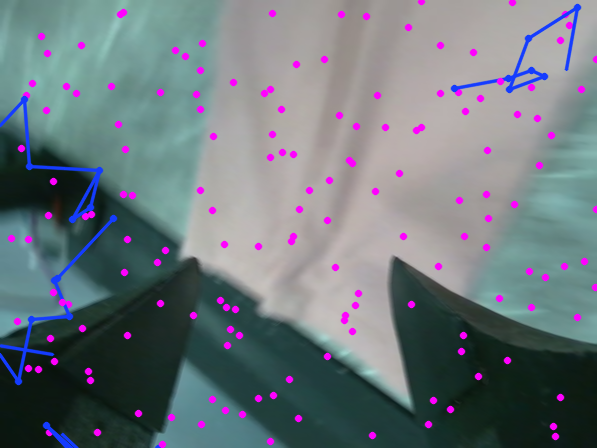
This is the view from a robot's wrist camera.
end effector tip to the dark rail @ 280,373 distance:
20.6 cm.
